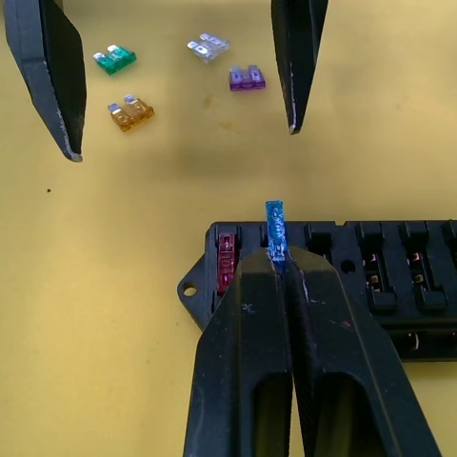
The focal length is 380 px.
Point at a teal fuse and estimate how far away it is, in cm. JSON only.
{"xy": [121, 57], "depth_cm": 19.3}
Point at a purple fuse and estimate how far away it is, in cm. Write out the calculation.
Position in the image: (243, 80)
Edge pixels: (230, 79), (263, 76)
Size in the image = sqrt((263 - 230)^2 + (79 - 76)^2) = 33 px
Physical size: about 1.7 cm
Depth = focal length * physical size / size in the image = 380 * 1.7 / 33 = 19.6 cm
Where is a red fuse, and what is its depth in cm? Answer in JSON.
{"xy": [227, 252], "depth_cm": 12.2}
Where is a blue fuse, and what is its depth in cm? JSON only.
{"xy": [277, 240], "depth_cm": 10.4}
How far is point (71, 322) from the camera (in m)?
0.130
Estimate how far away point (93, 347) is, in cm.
12.6
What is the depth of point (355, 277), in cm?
12.1
